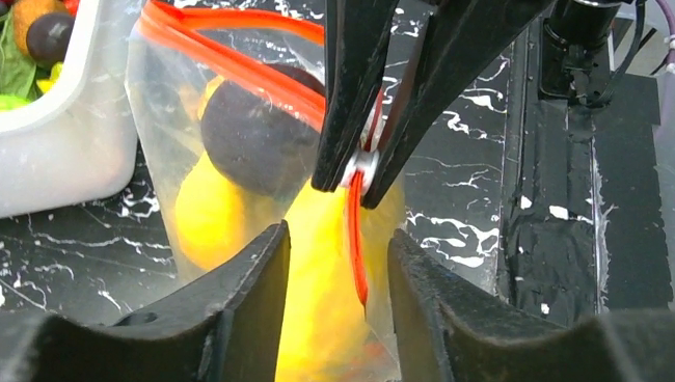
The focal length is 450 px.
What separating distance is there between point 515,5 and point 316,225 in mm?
90

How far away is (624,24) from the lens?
48.9 cm

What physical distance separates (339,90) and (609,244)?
1.117ft

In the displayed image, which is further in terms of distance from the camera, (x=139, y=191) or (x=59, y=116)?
(x=139, y=191)

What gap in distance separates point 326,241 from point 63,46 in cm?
40.1

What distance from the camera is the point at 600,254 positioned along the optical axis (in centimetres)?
36.7

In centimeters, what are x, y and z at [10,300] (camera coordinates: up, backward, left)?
(-9.5, -38.9, 28.3)

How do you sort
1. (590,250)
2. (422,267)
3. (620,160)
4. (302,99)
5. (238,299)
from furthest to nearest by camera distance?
(620,160)
(590,250)
(302,99)
(422,267)
(238,299)

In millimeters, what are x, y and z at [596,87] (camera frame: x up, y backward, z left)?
(105, -449, -264)

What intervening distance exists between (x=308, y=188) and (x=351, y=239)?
0.028 metres

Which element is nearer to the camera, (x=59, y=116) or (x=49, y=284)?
(x=59, y=116)

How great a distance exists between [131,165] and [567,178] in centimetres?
40.9

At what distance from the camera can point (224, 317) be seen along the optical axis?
0.260 ft

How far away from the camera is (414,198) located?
40.9cm

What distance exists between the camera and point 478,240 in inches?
15.09

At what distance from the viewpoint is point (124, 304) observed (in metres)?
0.380

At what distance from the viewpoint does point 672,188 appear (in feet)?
1.288

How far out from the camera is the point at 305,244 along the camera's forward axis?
0.520ft

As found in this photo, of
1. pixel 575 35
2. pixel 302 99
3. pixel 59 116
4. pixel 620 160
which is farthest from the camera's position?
pixel 575 35

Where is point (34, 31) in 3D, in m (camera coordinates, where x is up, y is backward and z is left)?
(0.152, -0.425, 0.289)

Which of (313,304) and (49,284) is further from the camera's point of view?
(49,284)

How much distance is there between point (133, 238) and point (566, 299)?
0.375 meters

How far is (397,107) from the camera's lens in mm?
139
